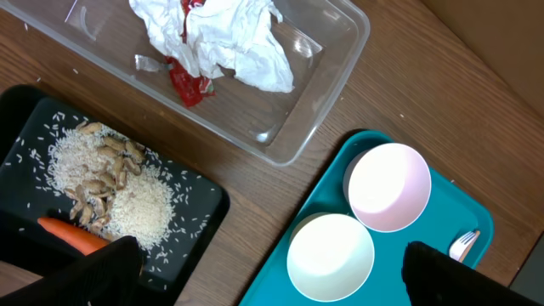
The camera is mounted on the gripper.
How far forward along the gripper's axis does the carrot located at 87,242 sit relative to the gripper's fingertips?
0.181 meters from the fingertips.
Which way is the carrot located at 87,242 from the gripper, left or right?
The carrot located at 87,242? left.
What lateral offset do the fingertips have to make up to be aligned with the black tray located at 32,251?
Maybe 0.287 meters left.
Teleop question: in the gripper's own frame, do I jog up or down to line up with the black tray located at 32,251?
The gripper should go down.
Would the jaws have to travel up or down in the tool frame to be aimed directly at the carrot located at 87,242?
Go down.
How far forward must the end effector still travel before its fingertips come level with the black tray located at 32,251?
Roughly 0.171 meters.
